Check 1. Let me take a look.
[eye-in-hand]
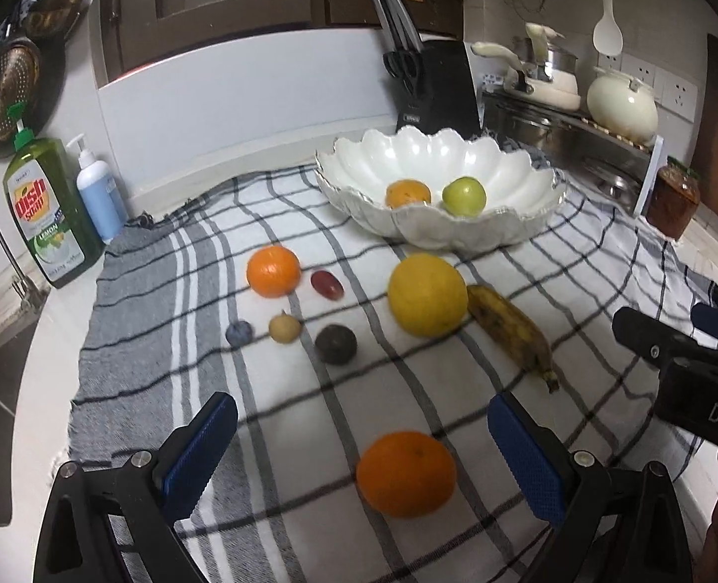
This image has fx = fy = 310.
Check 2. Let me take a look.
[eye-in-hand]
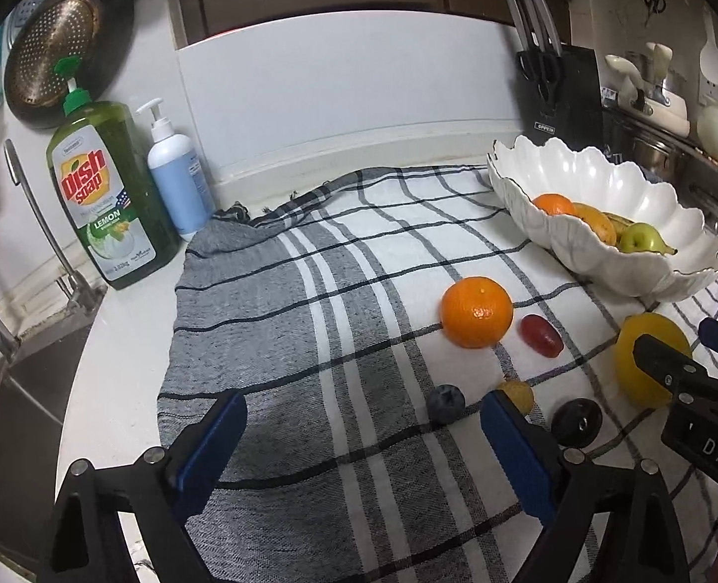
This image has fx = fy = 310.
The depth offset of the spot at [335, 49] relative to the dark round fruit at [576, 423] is 7.7 inches.
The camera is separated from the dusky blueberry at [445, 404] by 5.7 inches.
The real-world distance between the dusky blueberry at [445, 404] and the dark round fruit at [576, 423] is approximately 2.9 inches.
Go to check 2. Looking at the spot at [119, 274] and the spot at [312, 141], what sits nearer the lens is the spot at [119, 274].
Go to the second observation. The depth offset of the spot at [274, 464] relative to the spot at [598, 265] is -1.2 inches.
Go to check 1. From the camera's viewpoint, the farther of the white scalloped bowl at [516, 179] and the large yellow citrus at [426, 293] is the white scalloped bowl.
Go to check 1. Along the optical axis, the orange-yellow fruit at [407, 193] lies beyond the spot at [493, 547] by 7.7 inches.
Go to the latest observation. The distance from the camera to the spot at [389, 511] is 4.6 inches.
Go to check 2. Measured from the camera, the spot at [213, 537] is 4.2 inches away.
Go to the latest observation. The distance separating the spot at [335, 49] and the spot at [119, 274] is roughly 15.4 inches.
